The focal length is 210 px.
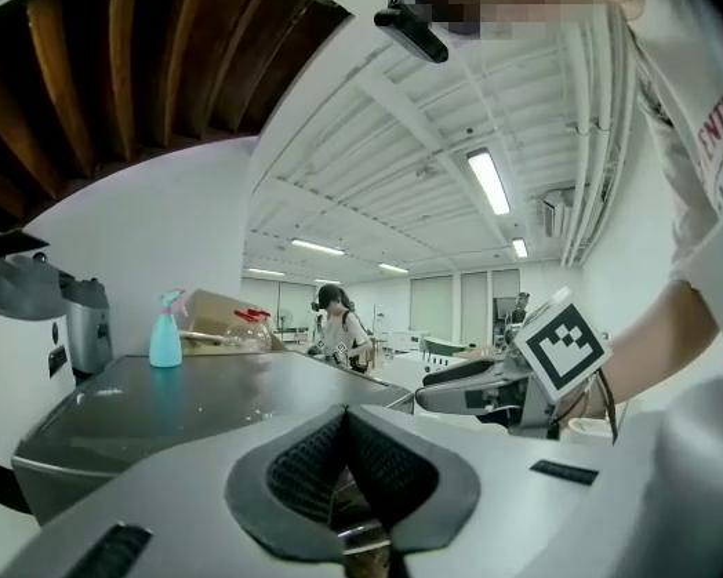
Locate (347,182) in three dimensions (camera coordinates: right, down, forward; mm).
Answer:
(-168, -1338, 2486)

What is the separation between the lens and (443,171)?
6.972 feet

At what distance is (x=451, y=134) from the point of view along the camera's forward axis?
1.608m

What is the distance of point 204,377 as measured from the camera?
357 mm

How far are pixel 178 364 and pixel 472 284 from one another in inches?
200.10

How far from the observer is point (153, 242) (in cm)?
102.8

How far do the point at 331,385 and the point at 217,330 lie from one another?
1149 millimetres

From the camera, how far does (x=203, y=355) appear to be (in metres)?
0.535

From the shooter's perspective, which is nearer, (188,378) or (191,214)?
(188,378)

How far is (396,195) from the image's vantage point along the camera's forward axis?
8.988ft

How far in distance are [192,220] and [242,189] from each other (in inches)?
21.44

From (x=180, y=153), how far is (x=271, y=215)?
219.8 centimetres

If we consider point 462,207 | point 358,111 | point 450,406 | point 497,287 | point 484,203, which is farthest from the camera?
point 497,287

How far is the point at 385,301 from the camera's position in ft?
16.844

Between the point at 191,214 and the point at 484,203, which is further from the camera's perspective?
the point at 484,203

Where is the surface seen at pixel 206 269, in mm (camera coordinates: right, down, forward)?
(-1202, -169, 1386)

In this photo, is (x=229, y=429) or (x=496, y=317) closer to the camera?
(x=229, y=429)

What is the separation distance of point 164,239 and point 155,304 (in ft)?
1.496

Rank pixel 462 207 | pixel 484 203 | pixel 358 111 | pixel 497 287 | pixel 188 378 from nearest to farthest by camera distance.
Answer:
pixel 188 378 < pixel 358 111 < pixel 484 203 < pixel 462 207 < pixel 497 287

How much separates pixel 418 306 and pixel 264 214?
3.769 m

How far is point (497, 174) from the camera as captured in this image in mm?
1580

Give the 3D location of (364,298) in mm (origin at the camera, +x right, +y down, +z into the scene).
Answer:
(90, 247, 5365)

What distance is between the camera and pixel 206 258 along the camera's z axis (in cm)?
138.2
